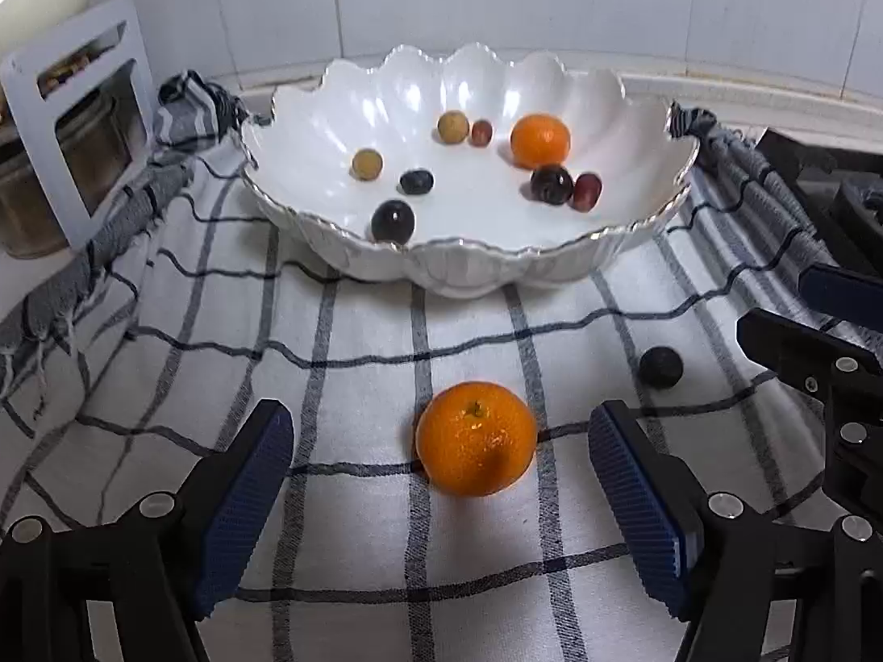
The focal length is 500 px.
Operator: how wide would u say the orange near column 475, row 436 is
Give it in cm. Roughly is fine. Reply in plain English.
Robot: The span of the orange near column 475, row 436 from edge to edge is 5cm.
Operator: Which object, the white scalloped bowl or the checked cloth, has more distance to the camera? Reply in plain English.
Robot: Of the white scalloped bowl and the checked cloth, the one with the larger depth is the white scalloped bowl.
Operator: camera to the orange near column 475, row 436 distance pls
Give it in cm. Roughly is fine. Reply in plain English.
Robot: The estimated depth of the orange near column 475, row 436 from the camera is 18cm.
